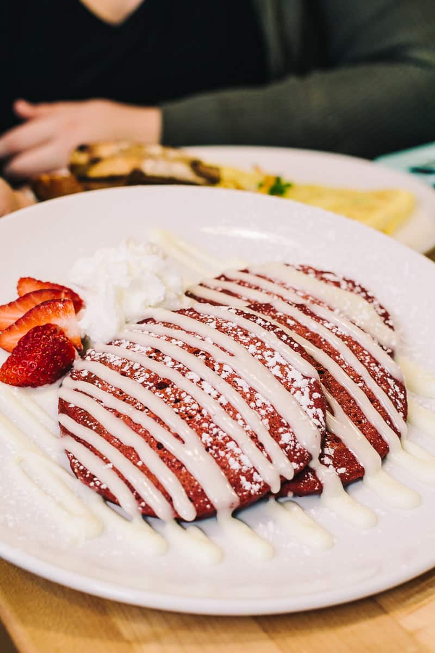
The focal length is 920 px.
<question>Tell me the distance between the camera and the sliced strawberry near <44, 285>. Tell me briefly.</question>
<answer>It's 48.1 centimeters away.</answer>
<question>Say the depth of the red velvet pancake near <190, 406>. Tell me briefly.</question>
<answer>It's roughly 40.5 centimeters from the lens.</answer>
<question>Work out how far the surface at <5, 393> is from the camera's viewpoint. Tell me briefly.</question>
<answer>Maybe 43.6 centimeters.</answer>
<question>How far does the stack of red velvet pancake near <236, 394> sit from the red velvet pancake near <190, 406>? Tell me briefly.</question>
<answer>My estimate is 2.1 centimeters.</answer>
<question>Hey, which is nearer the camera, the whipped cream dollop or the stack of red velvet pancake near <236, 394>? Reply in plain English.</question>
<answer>The stack of red velvet pancake, by the look of it.</answer>
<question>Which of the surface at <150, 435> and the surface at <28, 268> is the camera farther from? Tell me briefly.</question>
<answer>the surface at <28, 268></answer>
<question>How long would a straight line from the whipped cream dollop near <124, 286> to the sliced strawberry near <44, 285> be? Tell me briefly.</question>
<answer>About 4.2 centimeters, straight-line.</answer>
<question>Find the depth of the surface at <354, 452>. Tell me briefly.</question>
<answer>About 40.5 centimeters.</answer>
